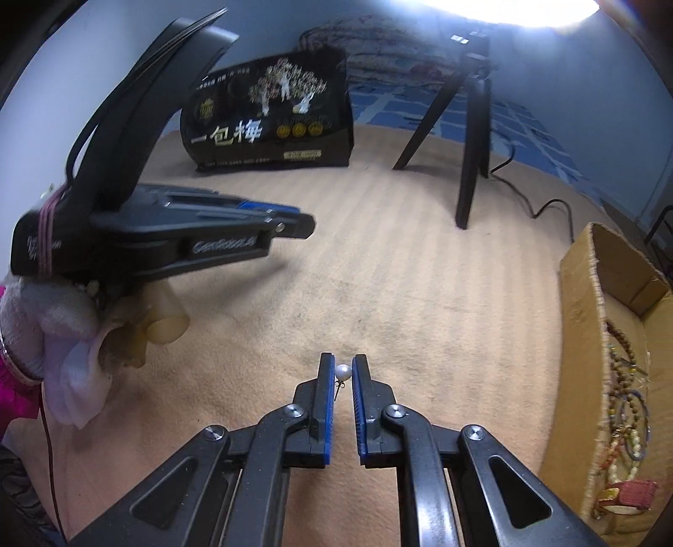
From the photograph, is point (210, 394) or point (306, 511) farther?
point (210, 394)

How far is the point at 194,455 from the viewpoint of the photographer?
0.052 metres

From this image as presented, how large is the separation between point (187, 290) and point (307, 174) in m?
0.192

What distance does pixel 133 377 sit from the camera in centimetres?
15.0

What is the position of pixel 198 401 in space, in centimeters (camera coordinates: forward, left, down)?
(14.3, 9.3, 7.2)

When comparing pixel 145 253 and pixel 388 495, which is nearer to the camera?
pixel 145 253

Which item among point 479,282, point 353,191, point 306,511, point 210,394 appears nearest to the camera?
point 306,511

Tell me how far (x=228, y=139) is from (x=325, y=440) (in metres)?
0.345

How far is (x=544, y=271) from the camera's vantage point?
191mm

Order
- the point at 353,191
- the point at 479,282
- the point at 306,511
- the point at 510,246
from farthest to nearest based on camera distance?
the point at 353,191 > the point at 510,246 > the point at 479,282 > the point at 306,511

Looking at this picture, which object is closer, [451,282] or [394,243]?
[451,282]

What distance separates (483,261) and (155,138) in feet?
0.781

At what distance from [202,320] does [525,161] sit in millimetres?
556

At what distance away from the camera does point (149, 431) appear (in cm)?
12.8

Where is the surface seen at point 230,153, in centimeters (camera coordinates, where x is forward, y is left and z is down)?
(28.6, 14.3, -18.3)

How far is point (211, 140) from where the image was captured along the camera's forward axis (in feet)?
0.890

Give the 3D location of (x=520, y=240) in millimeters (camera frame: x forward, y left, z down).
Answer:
(215, -188, -54)

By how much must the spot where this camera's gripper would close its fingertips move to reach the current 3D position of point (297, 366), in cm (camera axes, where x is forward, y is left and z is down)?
(2.8, 2.7, 1.0)

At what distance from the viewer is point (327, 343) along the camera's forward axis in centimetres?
16.6

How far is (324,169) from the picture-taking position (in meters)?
0.294

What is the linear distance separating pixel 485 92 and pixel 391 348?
0.804ft

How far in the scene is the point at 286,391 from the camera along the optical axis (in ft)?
0.486

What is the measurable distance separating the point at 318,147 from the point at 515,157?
0.372 meters

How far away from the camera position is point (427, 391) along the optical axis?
0.468ft

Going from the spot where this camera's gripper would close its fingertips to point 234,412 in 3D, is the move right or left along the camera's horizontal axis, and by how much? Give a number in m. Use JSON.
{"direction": "left", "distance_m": 0.066}

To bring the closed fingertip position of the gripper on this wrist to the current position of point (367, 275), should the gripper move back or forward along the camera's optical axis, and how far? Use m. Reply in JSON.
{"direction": "forward", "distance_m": 0.067}

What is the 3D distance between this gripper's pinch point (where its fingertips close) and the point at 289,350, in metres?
0.048
